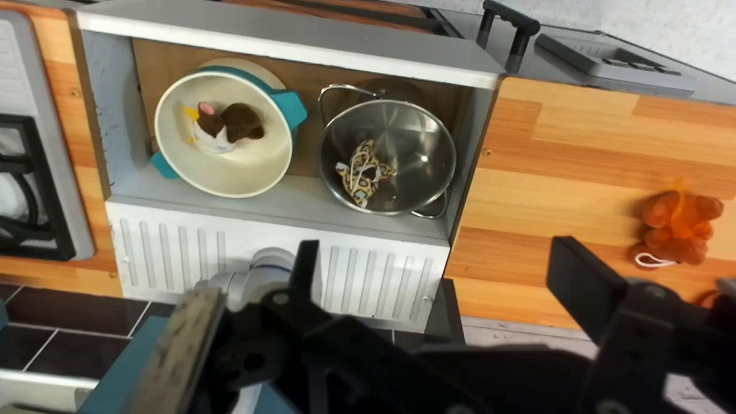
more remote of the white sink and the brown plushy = the brown plushy
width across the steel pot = 12.3 cm
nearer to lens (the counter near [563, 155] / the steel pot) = the counter
